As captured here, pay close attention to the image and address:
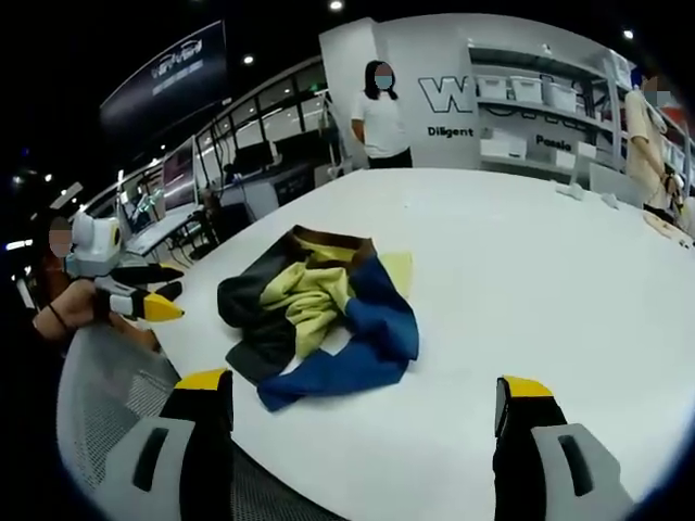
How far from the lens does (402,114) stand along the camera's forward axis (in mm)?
1502

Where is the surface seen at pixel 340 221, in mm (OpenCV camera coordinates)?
(-49, -127, 570)

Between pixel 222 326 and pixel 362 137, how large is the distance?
5.775 feet

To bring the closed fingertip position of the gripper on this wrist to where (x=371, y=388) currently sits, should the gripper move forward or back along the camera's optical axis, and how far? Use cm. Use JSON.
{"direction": "forward", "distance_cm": 7.4}

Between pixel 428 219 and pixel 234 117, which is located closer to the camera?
pixel 428 219

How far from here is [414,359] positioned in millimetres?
206

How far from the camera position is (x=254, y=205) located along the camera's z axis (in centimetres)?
223.0

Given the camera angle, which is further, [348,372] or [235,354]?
[235,354]

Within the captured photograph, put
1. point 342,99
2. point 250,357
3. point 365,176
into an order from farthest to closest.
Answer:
1. point 342,99
2. point 365,176
3. point 250,357

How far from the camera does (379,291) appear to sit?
24.8cm

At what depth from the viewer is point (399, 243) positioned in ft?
1.394

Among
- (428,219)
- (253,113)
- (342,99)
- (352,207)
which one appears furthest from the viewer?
(253,113)

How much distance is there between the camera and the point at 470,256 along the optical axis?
354 mm

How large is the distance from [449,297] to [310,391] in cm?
20.5

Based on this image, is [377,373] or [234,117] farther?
[234,117]

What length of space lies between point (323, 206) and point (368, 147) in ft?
3.942

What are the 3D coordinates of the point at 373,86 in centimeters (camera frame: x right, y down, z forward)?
(9.9, -143.1, 133.6)

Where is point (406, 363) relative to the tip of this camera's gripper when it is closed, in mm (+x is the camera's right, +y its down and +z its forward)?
(35, 35, 86)

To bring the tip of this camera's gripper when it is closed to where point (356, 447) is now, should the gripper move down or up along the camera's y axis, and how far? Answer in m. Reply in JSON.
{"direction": "down", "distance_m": 0.093}

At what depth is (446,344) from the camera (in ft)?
0.747

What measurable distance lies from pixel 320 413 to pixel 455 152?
276.3cm

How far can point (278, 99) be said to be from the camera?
3016 millimetres

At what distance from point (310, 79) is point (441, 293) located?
4.027 m

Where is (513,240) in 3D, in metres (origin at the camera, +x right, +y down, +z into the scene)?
(0.300, -0.062, 0.376)

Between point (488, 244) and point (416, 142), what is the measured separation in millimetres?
2511

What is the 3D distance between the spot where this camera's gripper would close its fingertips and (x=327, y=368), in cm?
9.7

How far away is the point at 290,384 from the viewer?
19.4cm
